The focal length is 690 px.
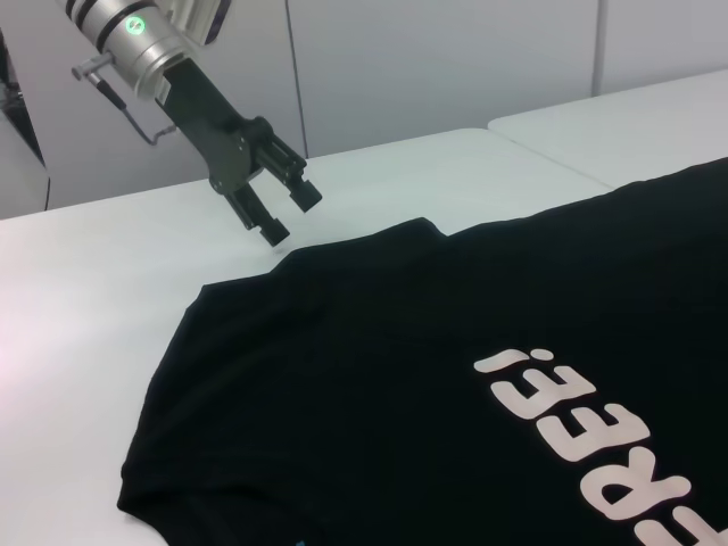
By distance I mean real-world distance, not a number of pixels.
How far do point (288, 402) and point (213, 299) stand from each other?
5.49 inches

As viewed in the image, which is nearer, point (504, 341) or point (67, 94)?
point (504, 341)

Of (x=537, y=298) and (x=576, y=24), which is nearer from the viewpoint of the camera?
(x=537, y=298)

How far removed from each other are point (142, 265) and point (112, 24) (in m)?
0.21

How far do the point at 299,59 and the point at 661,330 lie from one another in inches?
22.20

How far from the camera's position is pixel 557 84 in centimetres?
94.2

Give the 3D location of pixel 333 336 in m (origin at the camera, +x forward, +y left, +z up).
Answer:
(0.466, 0.025, -0.042)

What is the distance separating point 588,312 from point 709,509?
174 mm

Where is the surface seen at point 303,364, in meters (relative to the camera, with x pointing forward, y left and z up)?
(0.441, 0.043, -0.058)

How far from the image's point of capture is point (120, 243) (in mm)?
649

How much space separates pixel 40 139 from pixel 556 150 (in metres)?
0.62

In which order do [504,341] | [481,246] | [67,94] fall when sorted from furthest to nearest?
[67,94]
[481,246]
[504,341]

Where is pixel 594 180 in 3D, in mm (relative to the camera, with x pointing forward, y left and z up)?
(682, -220, 93)

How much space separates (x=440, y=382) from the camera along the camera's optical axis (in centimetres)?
41.4

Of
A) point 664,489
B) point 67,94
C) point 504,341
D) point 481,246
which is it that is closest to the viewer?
point 664,489

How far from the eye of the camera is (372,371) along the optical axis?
1.411 ft

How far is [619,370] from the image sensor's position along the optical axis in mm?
412

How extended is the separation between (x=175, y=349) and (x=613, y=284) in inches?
12.23

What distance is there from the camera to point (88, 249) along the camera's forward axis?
642 millimetres

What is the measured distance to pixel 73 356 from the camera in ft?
1.60

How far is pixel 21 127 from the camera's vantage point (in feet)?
5.42

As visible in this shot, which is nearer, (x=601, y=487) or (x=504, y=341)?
(x=601, y=487)

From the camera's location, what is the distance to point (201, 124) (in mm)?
493
